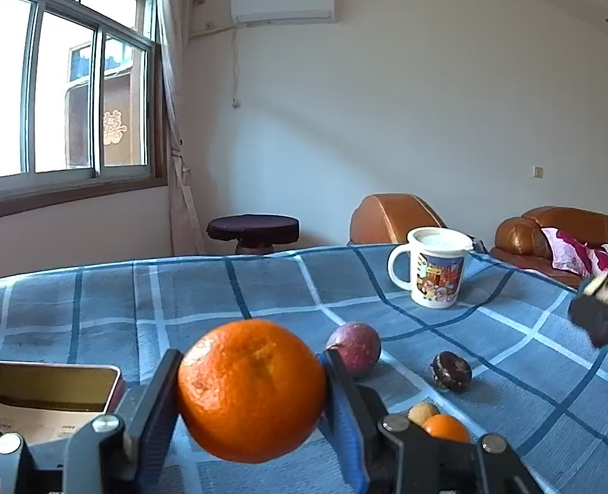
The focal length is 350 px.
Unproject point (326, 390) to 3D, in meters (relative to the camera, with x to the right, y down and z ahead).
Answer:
(0.008, 0.043, 0.098)

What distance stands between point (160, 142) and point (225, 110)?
22.91 inches

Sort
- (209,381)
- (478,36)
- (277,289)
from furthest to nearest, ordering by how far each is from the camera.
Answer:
1. (478,36)
2. (277,289)
3. (209,381)

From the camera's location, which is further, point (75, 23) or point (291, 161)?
point (291, 161)

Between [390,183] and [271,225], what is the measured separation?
986mm

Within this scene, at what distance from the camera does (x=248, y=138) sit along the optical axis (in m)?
2.504

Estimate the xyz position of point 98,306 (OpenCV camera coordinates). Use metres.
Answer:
(-0.242, 0.070, 0.350)

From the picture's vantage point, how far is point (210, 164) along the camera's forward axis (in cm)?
255.8

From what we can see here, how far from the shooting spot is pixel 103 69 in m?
1.495

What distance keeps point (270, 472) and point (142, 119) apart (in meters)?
2.376

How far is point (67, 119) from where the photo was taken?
53.23 inches

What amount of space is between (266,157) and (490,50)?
2125mm

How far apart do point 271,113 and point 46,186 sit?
170.2 cm

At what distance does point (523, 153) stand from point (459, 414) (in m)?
2.875

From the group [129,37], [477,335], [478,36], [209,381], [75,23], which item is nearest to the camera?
[209,381]

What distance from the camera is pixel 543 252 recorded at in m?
2.044

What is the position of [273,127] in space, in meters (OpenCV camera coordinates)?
(-0.209, -0.908, 2.476)

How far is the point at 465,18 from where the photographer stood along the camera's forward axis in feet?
7.023

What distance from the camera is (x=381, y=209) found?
1509 mm

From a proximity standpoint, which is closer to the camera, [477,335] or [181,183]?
[477,335]

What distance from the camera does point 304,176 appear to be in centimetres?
254.2

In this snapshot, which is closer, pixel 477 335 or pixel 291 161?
pixel 477 335

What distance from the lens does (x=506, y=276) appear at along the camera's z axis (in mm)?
466
